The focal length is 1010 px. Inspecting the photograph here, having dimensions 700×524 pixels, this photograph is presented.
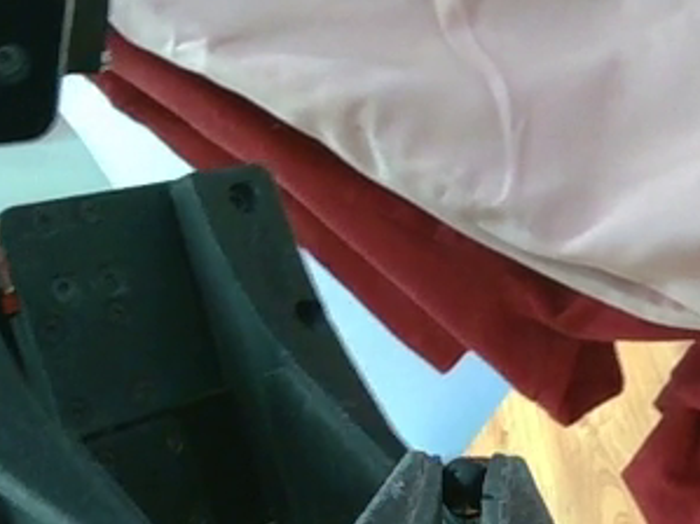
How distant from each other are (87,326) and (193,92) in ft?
0.568

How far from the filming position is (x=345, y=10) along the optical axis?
0.356 m

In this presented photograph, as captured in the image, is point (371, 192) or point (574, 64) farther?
point (371, 192)

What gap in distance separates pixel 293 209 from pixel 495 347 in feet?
0.319

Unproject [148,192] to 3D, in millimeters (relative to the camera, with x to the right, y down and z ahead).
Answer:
(-44, -15, 237)

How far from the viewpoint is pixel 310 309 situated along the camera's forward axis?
22.7 centimetres

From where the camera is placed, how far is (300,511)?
8.63 inches

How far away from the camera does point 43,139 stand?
0.242 metres

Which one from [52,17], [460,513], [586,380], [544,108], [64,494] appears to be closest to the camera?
[460,513]

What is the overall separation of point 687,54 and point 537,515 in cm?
27.7

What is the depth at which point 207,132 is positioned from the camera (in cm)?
39.0

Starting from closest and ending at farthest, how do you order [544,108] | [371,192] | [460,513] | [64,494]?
[460,513], [64,494], [544,108], [371,192]

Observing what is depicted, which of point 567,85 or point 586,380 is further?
point 586,380

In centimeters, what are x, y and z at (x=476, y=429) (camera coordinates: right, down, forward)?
(9.9, 13.0, 77.3)

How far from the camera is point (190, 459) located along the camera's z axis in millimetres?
226

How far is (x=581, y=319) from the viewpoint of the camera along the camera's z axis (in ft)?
1.245

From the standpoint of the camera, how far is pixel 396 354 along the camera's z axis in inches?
30.27

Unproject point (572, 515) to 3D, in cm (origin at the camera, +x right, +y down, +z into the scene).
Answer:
(12.4, 14.2, 54.3)

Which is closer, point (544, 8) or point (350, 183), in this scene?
point (544, 8)

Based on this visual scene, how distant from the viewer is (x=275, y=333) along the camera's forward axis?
216mm

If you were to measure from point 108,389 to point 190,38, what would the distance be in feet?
0.528

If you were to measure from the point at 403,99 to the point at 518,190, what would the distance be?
0.158 feet

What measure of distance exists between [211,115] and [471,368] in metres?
0.422
